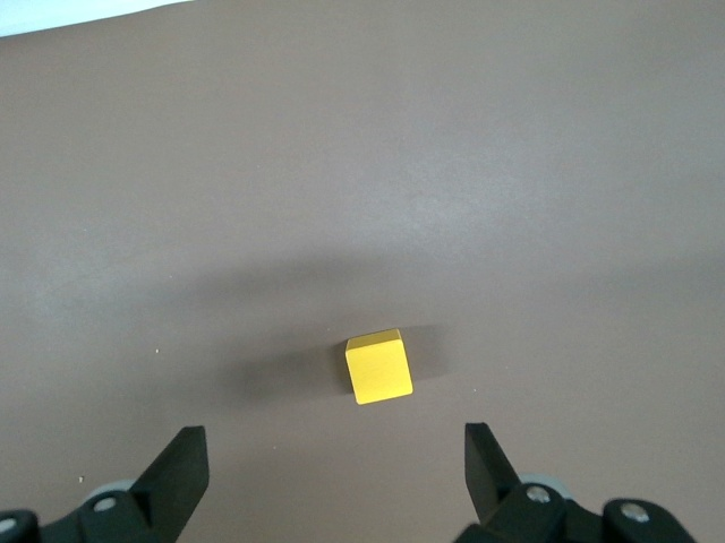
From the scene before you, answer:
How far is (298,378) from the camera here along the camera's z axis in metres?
0.429

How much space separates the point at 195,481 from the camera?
0.138 m

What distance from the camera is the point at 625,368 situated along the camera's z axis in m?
0.424

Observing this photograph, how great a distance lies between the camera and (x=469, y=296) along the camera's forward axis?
0.421 metres

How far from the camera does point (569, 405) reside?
16.83 inches

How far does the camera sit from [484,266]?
41.8 centimetres

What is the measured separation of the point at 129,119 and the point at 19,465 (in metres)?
0.363

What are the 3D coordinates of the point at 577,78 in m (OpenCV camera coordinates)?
(0.196, -0.181, 0.402)

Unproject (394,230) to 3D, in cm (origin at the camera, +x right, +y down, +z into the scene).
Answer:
(2.8, -4.1, 41.6)

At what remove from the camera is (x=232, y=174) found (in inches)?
16.29

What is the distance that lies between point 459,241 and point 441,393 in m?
0.149

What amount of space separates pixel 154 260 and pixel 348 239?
7.42 inches

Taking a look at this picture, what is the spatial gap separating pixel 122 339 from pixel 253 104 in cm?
26.1

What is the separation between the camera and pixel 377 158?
0.411 m

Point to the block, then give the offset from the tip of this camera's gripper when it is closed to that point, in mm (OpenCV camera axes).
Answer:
(380, 365), offset (24, 21, 218)
